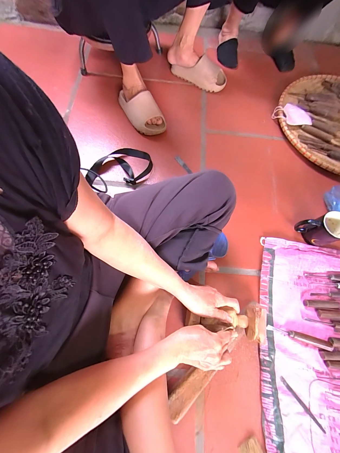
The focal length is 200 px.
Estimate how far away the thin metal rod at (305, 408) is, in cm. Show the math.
Endpoints: (280, 377), (325, 433)
Physical size ≈ 17.5 cm
Apparent size = sqrt((325 - 280)^2 + (433 - 377)^2) = 72 px
Depth = focal length * physical size / apparent size = 200 * 17.5 / 72 = 48.6 cm
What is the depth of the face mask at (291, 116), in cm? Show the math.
Endpoints: (274, 109), (312, 123)
Physical size ≈ 16.1 cm
Apparent size = sqrt((312 - 274)^2 + (123 - 109)^2) = 40 px
Depth = focal length * physical size / apparent size = 200 * 16.1 / 40 = 80.5 cm
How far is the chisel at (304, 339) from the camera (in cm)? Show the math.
Endpoints: (267, 325), (333, 348)
Physical size ≈ 18.5 cm
Apparent size = sqrt((333 - 267)^2 + (348 - 325)^2) = 70 px
Depth = focal length * physical size / apparent size = 200 * 18.5 / 70 = 52.9 cm
